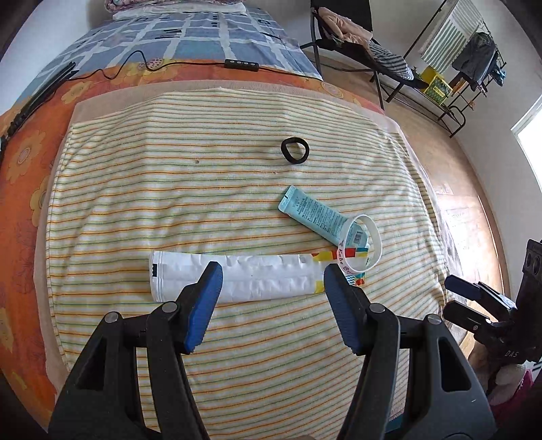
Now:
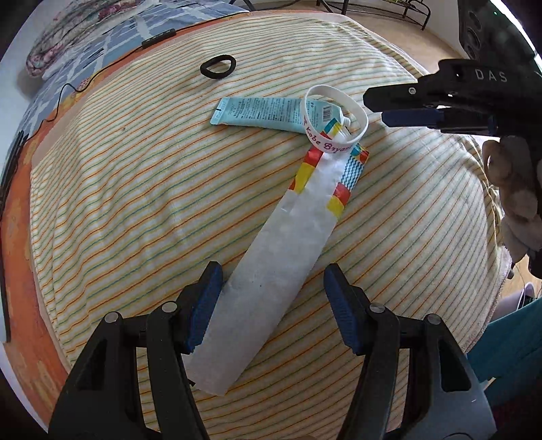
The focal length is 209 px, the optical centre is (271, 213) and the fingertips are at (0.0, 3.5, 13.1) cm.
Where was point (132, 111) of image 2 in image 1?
[208, 147]
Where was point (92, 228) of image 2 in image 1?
[142, 244]
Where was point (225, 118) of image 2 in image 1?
[290, 209]
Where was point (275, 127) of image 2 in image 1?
[322, 235]
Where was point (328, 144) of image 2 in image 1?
[346, 268]
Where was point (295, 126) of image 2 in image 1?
[334, 240]
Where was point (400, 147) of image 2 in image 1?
[392, 271]
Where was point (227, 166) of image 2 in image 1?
[281, 251]
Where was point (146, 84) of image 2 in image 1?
[226, 124]
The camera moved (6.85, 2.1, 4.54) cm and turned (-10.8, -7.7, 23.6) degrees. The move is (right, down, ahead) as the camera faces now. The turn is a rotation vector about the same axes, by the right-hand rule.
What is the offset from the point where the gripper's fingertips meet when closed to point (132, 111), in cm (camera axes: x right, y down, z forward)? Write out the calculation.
Same point in image 1: (208, 147)
Lens distortion: too large to triangulate
Estimated depth ≈ 15.5 cm
Right of the camera ≈ -13.8 cm
Down from the camera ≈ -10.1 cm
Offset = (right, down, depth) − fingertips = (-13.8, -10.1, 15.5) − (0.0, 3.5, 13.1) = (-13.8, -13.6, 2.4) cm
If I closed now, would that point be between the fingertips? no
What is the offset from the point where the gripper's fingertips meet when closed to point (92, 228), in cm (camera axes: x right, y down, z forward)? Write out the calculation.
Same point in image 1: (142, 244)
Lens distortion: too large to triangulate
Estimated depth ≈ 11.9 cm
Right of the camera ≈ -14.0 cm
Down from the camera ≈ 1.2 cm
Offset = (right, down, depth) − fingertips = (-14.0, 1.2, 11.9) − (0.0, 3.5, 13.1) = (-14.0, -2.3, -1.2) cm
If I closed now, would that point be between the fingertips? no
